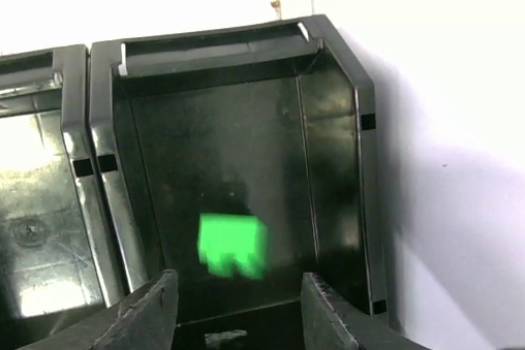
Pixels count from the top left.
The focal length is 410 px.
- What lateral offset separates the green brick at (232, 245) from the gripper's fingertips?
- Maybe 0.8 cm to the left.
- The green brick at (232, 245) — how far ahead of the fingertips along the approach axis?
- The green brick at (232, 245) is 7.5 cm ahead.
